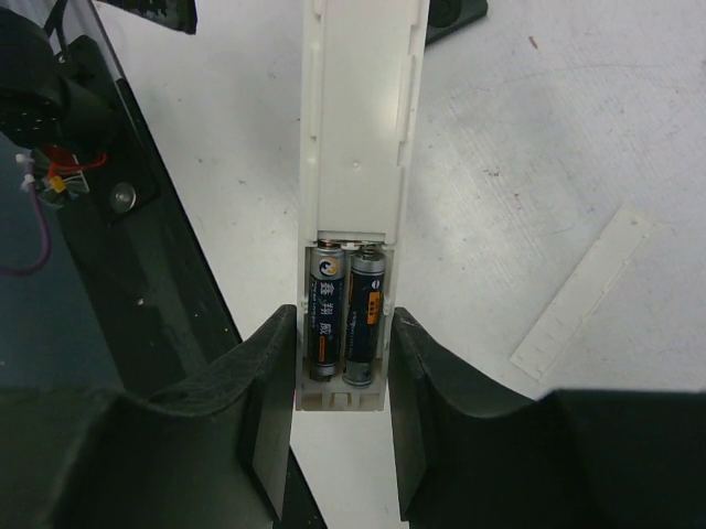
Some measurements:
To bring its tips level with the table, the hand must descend 22.5cm.
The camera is 37.0cm above the table.
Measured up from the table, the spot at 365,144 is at 26.5cm.
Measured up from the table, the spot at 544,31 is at 0.0cm.
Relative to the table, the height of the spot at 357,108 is 26.9cm.
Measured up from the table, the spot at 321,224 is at 26.0cm.
